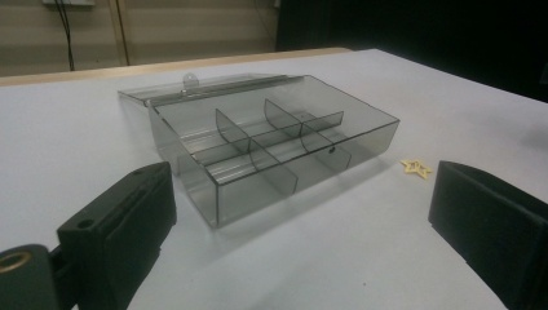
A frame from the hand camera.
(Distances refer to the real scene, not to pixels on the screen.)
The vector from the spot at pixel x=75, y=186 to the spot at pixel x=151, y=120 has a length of 7 centimetres.
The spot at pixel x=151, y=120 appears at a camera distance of 23 centimetres.
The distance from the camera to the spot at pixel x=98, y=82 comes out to 35 centimetres.
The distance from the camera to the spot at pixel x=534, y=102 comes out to 47 centimetres.
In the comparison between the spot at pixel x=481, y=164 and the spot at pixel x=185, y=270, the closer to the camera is the spot at pixel x=185, y=270.
